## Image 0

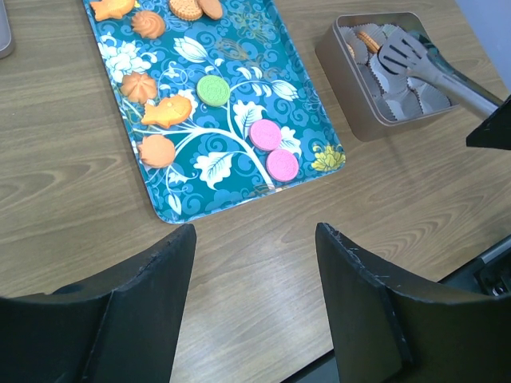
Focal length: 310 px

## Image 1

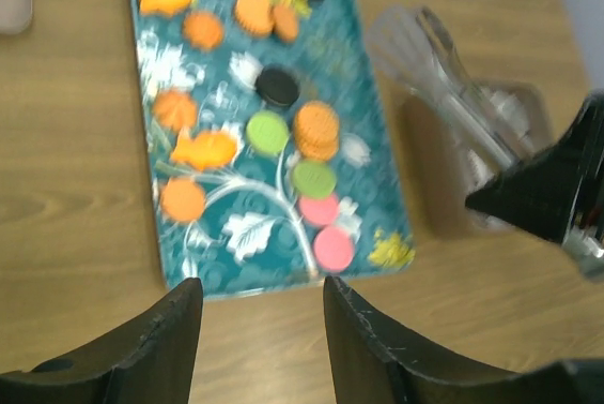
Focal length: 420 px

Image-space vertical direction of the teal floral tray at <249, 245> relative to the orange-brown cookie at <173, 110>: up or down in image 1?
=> down
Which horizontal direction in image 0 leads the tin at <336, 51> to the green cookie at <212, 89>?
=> left
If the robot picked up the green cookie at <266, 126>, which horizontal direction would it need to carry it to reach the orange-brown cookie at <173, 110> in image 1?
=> left
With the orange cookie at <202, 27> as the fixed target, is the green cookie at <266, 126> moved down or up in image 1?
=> up
